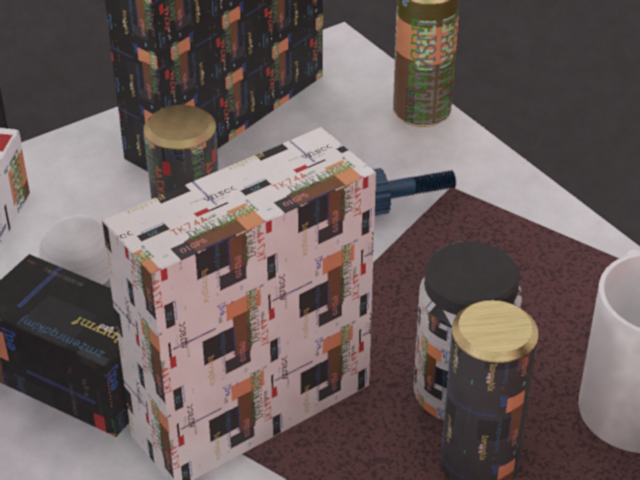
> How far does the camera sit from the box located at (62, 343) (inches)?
36.3
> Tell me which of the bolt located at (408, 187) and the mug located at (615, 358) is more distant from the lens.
bolt
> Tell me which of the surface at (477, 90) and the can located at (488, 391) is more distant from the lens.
surface at (477, 90)
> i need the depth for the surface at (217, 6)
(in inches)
44.0
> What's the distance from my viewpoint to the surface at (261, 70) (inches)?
47.5
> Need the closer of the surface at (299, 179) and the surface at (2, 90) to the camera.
surface at (299, 179)
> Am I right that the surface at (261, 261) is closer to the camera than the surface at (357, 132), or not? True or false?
true
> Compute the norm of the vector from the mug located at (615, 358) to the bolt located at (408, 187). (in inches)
11.1
